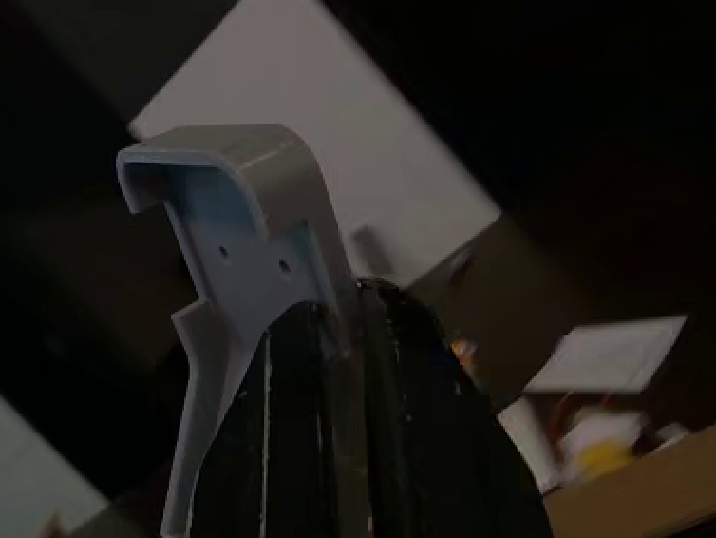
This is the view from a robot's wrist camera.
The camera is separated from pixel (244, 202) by 11.5 cm.
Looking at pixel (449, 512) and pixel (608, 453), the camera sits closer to pixel (449, 512).
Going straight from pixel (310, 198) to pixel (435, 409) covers 3.4 cm.
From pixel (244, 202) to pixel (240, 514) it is 5.4 cm.
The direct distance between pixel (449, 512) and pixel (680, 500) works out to 30.8 cm.
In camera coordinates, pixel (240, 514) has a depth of 7.1 cm.
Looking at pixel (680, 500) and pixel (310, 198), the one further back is pixel (680, 500).
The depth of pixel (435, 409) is 8.1 cm.
